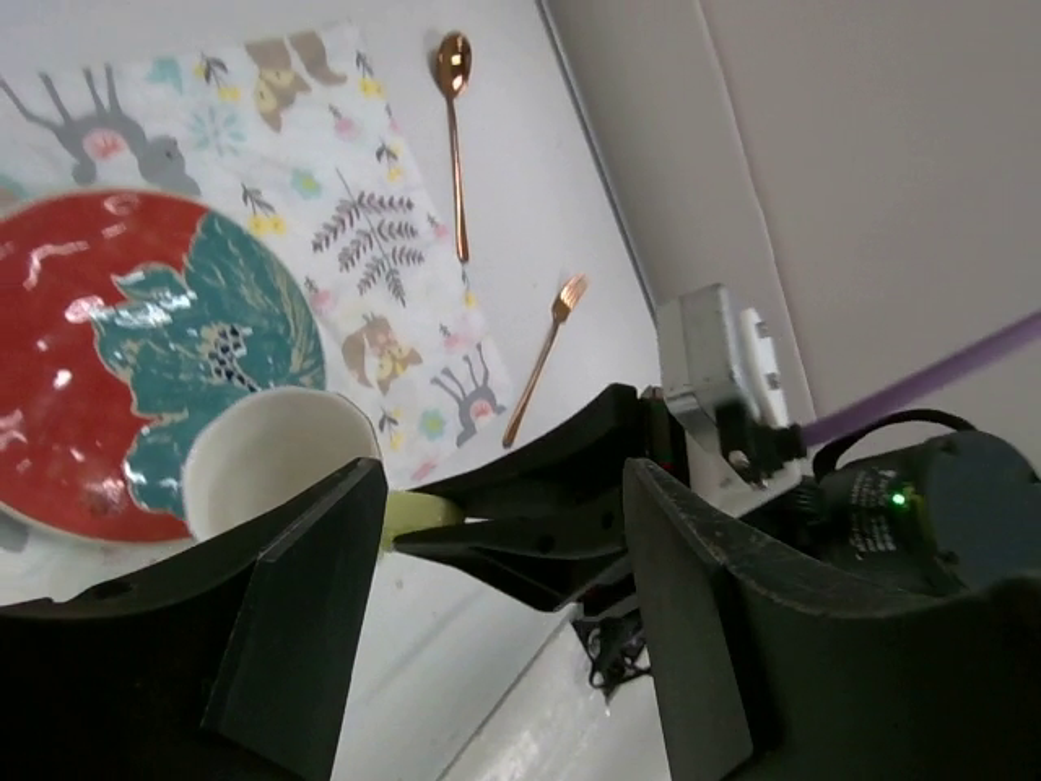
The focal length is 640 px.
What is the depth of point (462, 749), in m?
0.545
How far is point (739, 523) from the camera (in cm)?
10.0
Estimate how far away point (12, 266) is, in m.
0.336
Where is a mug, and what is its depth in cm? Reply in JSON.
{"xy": [280, 440], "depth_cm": 29.4}
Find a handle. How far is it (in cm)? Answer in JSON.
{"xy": [550, 337], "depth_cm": 66.6}
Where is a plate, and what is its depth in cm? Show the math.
Position in the image: (150, 313)
Edges: (162, 194), (162, 541)
Size in the image = 541 − 194 = 347 px
Physical size ≈ 21.1 cm
Distance = focal length × physical size ÷ size in the image = 640 × 21.1 ÷ 347 = 38.9 cm
